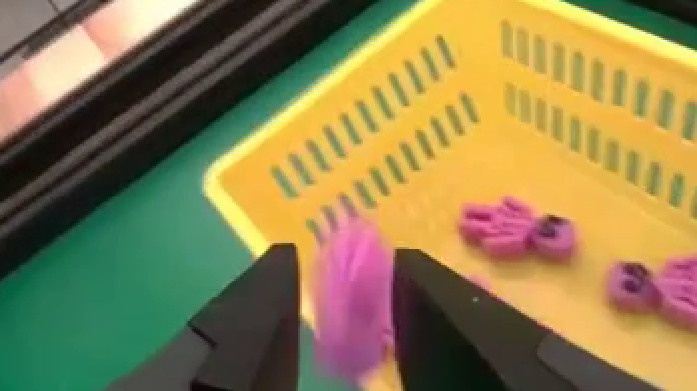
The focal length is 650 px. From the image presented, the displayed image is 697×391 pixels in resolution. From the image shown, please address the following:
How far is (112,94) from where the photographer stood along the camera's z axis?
31.0 cm

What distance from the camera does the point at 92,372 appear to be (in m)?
0.23

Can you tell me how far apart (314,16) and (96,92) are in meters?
0.11

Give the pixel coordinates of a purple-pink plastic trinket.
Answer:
(352,298)

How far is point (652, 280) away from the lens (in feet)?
0.60

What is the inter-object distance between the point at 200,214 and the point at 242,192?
7.8cm

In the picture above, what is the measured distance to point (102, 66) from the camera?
12.40 inches

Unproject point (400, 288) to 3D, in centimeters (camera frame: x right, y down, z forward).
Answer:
(0.7, 1.4, 9.9)

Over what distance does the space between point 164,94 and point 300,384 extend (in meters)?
0.16

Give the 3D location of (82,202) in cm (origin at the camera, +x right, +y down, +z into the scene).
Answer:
(-11.9, 0.3, 28.0)

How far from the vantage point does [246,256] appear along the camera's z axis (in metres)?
0.24

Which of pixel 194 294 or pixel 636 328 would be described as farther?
pixel 194 294

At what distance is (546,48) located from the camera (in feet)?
0.67

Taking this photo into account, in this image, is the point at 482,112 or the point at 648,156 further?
the point at 482,112

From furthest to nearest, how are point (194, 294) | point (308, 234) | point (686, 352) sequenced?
point (194, 294) > point (308, 234) > point (686, 352)

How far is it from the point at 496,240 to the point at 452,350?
0.397 ft

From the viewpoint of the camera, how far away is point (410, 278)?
0.310 feet

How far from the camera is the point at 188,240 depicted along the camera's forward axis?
0.26 m
